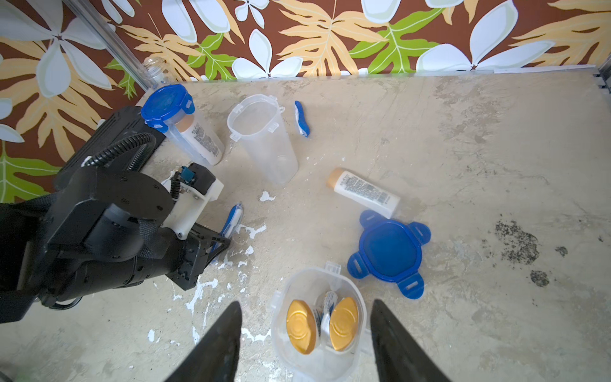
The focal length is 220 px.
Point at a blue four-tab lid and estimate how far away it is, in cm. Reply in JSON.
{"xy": [170, 100], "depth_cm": 37.3}
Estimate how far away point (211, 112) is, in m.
0.58
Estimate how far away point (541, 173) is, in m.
0.33
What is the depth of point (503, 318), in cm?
25.9
